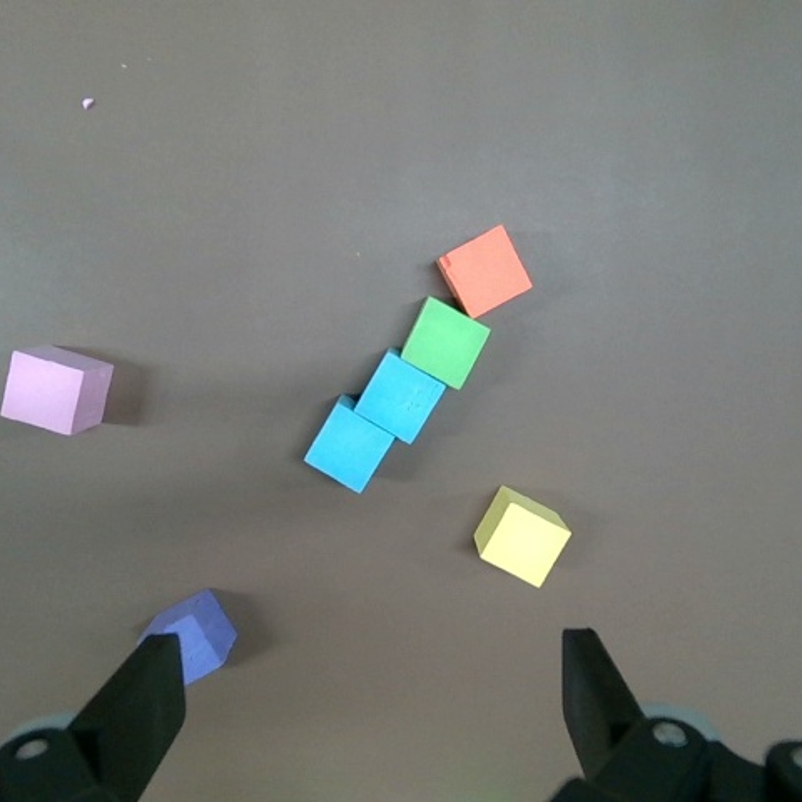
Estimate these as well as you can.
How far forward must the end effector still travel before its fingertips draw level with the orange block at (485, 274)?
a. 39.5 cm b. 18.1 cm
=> a
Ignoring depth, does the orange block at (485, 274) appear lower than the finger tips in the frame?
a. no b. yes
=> a
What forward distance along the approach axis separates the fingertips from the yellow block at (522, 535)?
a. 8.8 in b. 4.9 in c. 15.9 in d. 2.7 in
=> c
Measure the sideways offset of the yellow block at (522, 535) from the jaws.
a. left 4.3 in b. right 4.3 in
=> b
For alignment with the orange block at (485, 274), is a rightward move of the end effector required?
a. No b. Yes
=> b
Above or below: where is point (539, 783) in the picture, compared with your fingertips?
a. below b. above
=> a
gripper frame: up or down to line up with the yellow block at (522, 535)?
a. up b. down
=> b
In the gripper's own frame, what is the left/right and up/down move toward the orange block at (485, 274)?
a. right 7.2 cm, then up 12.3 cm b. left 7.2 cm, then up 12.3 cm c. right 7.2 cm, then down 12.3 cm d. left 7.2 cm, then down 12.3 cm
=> a
